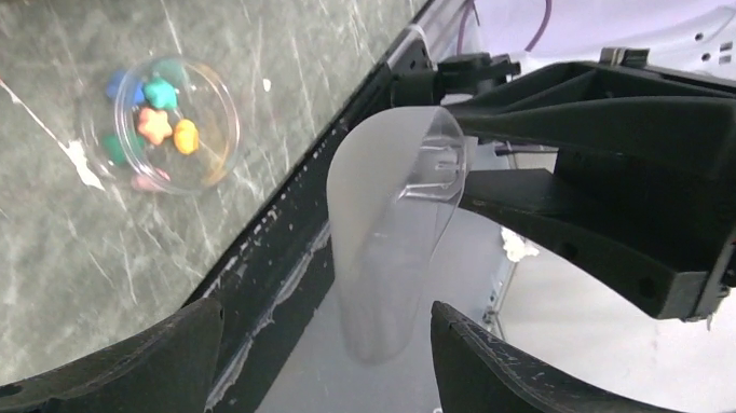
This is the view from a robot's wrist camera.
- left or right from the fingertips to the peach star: left
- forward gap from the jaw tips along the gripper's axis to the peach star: 18 cm
